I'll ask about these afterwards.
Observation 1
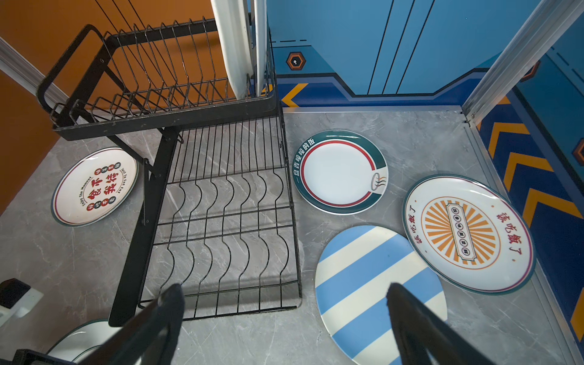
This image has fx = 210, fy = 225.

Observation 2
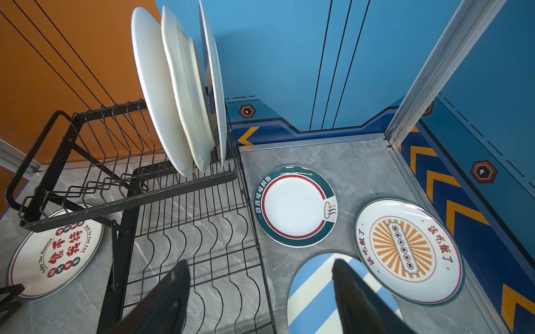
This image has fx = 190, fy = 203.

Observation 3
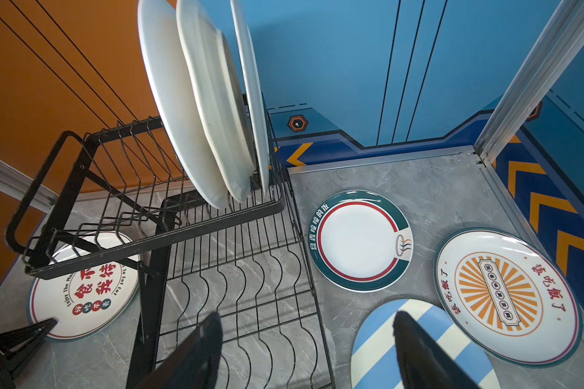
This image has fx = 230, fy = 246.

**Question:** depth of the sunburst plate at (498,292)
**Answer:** 14.7 in

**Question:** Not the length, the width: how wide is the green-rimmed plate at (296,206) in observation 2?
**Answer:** 7.8 in

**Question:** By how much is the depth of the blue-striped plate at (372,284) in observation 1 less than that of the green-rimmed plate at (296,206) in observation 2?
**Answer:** 4.8 in

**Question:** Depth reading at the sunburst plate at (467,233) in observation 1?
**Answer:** 14.5 in

